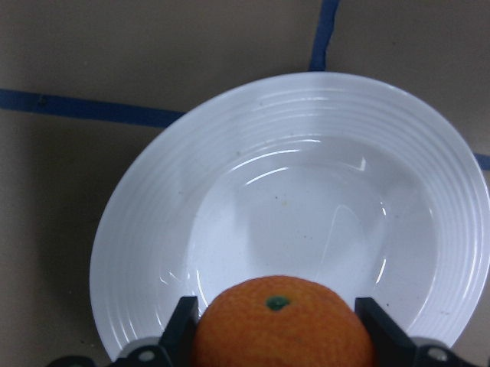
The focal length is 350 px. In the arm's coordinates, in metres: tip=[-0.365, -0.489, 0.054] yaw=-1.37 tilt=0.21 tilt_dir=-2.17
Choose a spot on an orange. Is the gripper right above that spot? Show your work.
Orange: at (278, 320)
Spot straight below the gripper: (274, 312)
Offset right in the image ≈ -0.003 m
Offset up in the image ≈ 0.008 m, after correcting for the viewing angle (in raw pixels, the point is below the landing spot)
Image right, in the arm's axes = (cos(yaw), sin(yaw)) = (cos(-1.37), sin(-1.37)) = (0.199, -0.980)
Image up, in the arm's axes = (-sin(yaw), cos(yaw)) = (0.980, 0.199)
Move = offset right · image right + offset up · image up = -0.003 · (0.199, -0.980) + 0.008 · (0.980, 0.199) = (0.007, 0.005) m
Goal = tip + move = (-0.365, -0.489) + (0.007, 0.005) = (-0.358, -0.484) m
Distance to move = √(0.007² + 0.005²) = 0.009 m
Lined up (within 0.02 m)? 0.009 < 0.02, so yes
